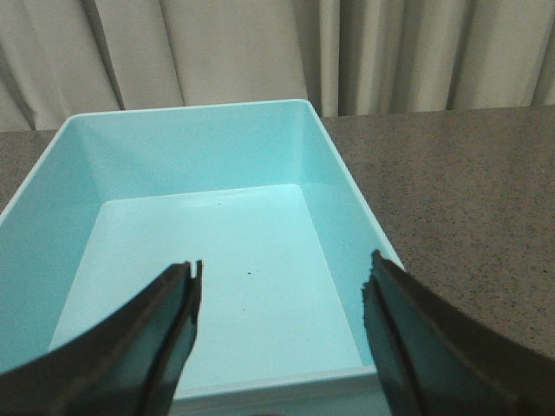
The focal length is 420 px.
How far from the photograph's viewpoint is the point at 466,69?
664mm

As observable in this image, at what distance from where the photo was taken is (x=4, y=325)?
0.260 m

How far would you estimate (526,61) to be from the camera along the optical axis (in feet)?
2.068

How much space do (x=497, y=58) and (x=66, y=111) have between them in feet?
2.091

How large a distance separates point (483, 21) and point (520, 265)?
40.4 cm

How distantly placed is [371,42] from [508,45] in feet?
0.665

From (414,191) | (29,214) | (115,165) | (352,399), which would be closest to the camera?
(352,399)

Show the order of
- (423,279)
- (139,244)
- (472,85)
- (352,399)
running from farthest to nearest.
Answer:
(472,85) > (139,244) > (423,279) > (352,399)

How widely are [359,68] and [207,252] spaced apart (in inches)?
15.30

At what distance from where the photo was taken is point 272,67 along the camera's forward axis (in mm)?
611

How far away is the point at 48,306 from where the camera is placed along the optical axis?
1.045 ft

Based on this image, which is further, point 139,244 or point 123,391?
point 139,244

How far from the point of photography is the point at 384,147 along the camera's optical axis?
0.568m

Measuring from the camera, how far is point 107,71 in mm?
609

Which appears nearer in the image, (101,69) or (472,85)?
(101,69)

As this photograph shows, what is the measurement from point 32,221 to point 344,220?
0.748 feet

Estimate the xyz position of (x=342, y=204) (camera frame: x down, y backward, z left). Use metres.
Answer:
(0.011, -0.317, -0.048)

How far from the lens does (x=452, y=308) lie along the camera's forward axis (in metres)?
0.085

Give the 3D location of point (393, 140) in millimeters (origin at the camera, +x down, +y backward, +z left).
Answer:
(-66, -585, -158)

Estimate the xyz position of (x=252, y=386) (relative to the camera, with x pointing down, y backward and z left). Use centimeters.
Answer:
(8.1, -17.4, 1.0)

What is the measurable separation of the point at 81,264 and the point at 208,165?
0.518ft

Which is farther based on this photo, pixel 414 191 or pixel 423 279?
pixel 414 191

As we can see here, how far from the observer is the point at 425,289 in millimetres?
93
